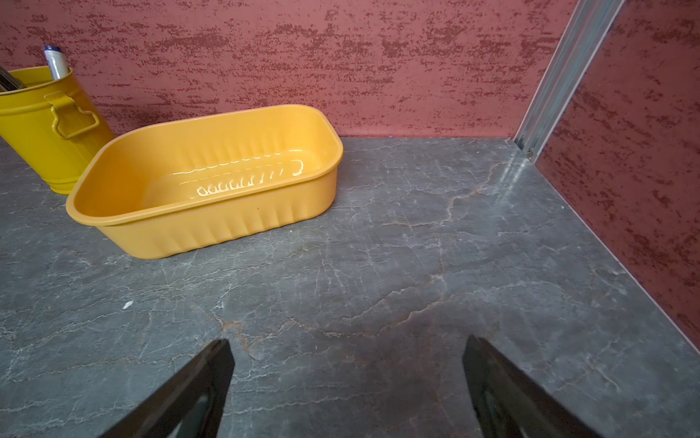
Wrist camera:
What tool-frame translation puts the tip on the yellow bucket at 54,128? Answer in centimeters.
left: 32.1 / up: 4.6 / forward: 21.4

